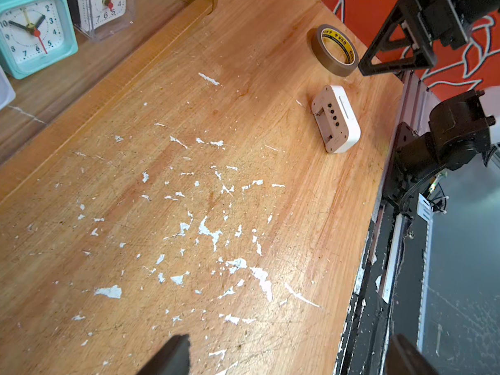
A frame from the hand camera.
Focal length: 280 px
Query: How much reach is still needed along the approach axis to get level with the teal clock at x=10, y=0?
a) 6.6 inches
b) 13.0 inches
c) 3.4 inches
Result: a) 6.6 inches
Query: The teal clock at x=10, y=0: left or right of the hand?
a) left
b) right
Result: a) left
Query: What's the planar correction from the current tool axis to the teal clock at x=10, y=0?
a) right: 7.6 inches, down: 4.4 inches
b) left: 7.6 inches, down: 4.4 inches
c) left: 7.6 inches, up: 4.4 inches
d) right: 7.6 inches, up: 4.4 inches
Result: c) left: 7.6 inches, up: 4.4 inches
